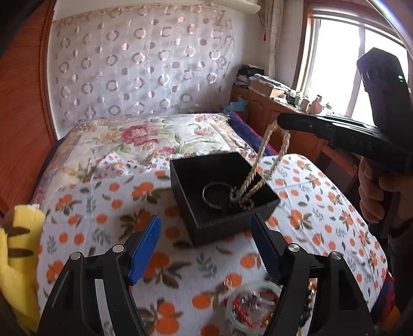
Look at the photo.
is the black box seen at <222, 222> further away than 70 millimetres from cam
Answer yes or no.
Yes
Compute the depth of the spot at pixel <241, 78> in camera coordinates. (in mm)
1867 millimetres
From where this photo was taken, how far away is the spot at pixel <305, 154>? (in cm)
125.7 centimetres
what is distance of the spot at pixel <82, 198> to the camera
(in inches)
8.9 inches
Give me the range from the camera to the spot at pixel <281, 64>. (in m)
1.548 metres
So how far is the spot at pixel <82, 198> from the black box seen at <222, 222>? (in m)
0.252 metres
